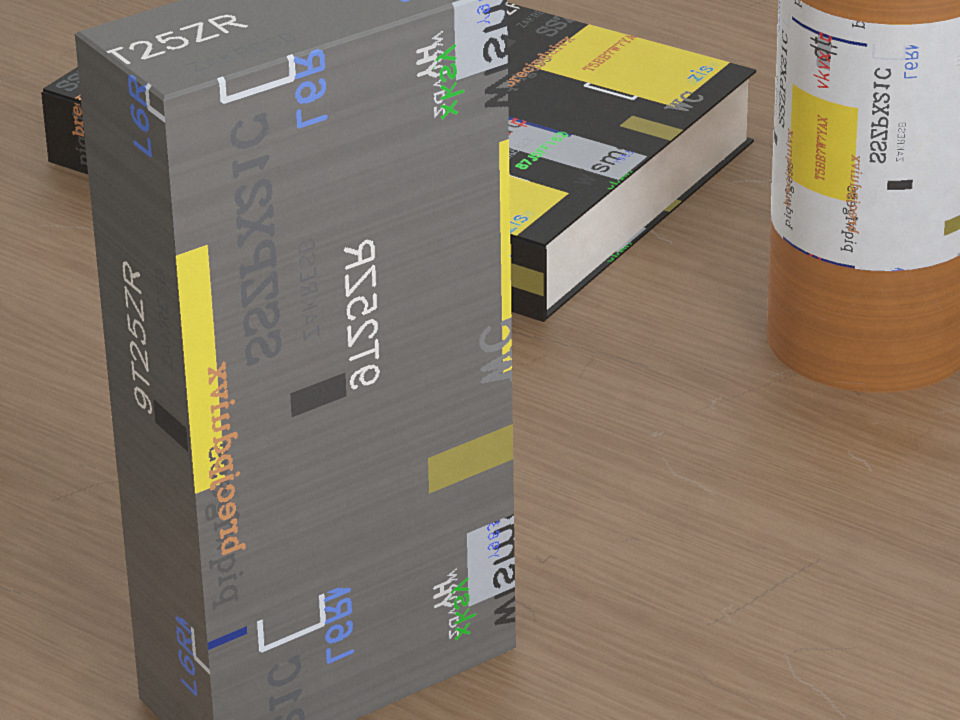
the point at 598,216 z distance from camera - 930 millimeters.
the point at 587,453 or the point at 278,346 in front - The point at 278,346.
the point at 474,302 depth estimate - 722 millimeters.
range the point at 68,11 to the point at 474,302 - 411 millimeters.
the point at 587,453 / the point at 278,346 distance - 182 millimeters.
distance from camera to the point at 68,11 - 1092 millimeters.
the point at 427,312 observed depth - 715 millimeters.
